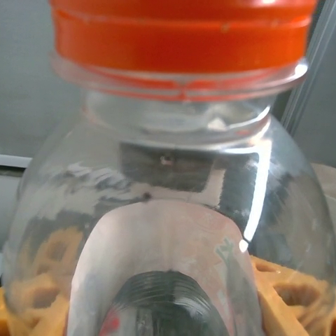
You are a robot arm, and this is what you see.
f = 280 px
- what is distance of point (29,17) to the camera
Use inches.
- 21.7 inches.
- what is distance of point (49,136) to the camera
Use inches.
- 26.1 inches.
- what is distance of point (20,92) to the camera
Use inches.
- 24.1 inches.
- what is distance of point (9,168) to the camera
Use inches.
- 27.6 inches.
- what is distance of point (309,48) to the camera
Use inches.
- 25.1 inches.
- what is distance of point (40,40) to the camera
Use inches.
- 22.6 inches.
